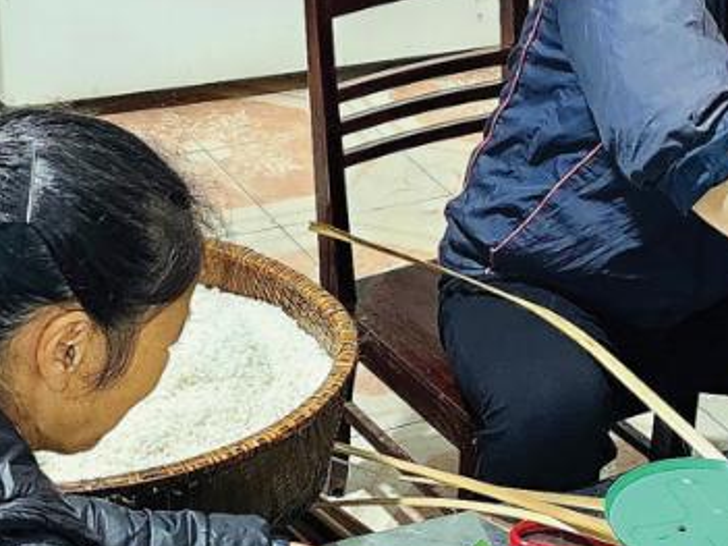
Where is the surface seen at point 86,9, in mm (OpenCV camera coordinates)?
(-657, -624, 4326)

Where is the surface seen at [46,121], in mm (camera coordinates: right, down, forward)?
(-231, -110, 1329)

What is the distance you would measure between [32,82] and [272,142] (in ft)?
1.93

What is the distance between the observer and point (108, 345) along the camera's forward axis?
4.34 feet

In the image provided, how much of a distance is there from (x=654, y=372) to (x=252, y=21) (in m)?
2.42

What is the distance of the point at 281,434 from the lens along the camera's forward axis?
184 centimetres

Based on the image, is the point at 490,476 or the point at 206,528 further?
the point at 490,476

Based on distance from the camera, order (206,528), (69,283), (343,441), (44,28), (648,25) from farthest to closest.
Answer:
(44,28), (343,441), (648,25), (206,528), (69,283)

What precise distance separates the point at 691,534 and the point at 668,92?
58cm

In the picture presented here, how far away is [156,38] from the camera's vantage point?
444 cm

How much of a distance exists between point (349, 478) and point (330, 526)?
0.86 metres

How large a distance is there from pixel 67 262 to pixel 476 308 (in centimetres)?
106

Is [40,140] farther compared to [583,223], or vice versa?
[583,223]

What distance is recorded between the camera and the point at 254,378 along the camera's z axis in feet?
7.01

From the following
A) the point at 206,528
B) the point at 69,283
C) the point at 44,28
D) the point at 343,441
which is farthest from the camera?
the point at 44,28

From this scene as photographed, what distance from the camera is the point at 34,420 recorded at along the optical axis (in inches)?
53.8

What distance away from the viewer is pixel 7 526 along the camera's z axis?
1.26m

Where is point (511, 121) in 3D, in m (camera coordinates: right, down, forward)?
(0.19, -0.19, 2.27)

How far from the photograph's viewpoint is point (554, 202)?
220 cm

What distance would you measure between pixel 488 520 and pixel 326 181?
0.83m

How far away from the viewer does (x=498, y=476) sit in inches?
84.2

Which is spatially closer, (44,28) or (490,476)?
(490,476)

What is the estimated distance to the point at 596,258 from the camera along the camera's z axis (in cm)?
219
